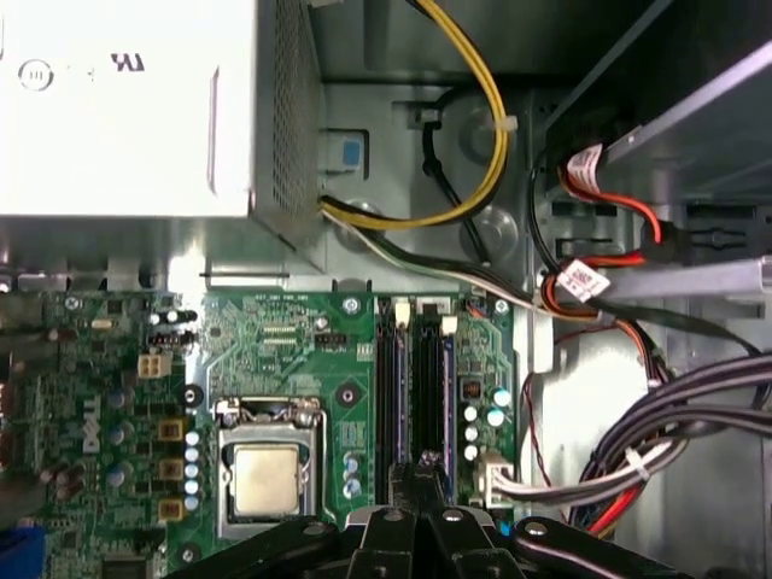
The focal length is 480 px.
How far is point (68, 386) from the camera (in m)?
0.23
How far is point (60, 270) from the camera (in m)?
0.22
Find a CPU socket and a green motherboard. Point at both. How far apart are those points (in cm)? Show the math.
CPU socket: at (272, 440), depth ≈ 22.3 cm
Green motherboard: at (151, 404), depth ≈ 22.6 cm
Difference in the image plane ≈ 6.0 cm
Depth difference = 22.6 - 22.3 = 0.3 cm
Total distance = √(difference in the image plane² + depth difference²) = √(6.0² + 0.3²) = 6.0 cm
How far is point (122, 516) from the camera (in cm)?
22.4
